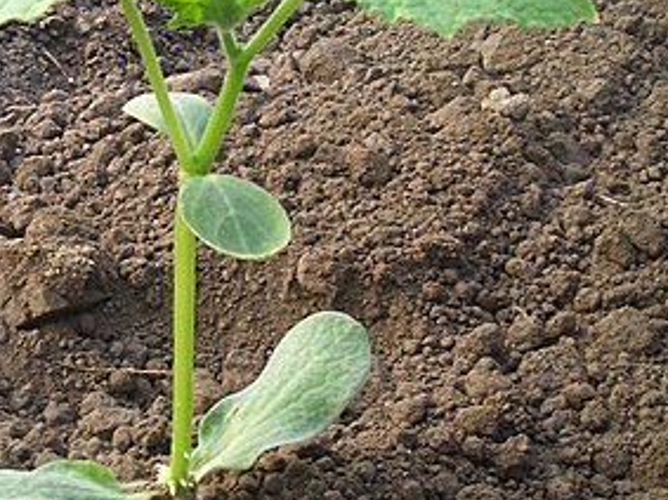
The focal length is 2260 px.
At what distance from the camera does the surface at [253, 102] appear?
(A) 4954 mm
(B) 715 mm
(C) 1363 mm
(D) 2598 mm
B
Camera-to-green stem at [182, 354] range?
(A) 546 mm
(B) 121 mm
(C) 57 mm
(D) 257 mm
A
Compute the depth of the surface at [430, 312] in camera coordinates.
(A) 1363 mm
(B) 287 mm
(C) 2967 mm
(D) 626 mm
D
